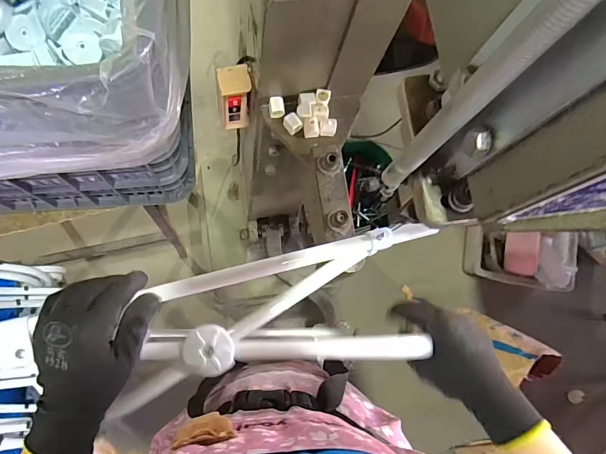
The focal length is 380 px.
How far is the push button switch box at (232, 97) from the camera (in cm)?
62.8
